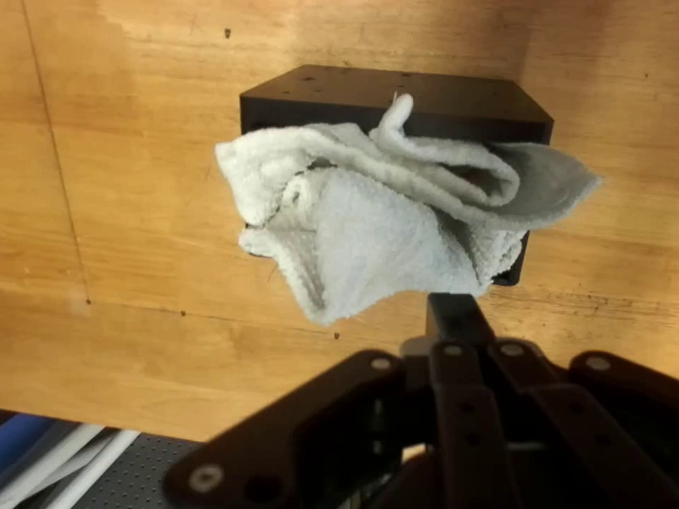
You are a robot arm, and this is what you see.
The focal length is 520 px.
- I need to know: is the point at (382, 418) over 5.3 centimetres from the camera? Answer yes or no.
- Yes.
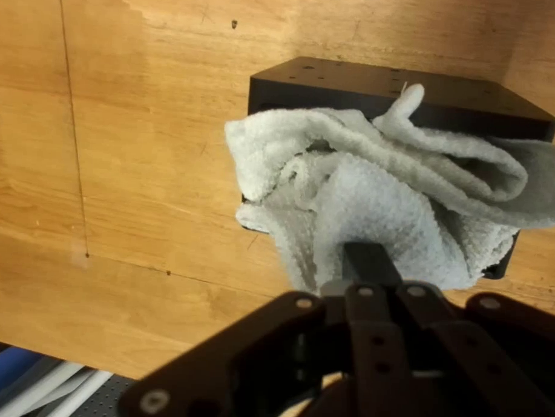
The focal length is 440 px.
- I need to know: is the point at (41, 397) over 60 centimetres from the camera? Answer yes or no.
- Yes.
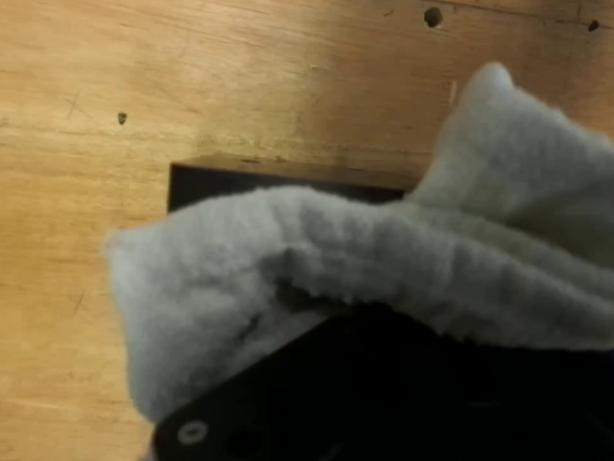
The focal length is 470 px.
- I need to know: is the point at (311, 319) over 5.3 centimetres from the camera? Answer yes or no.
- Yes.
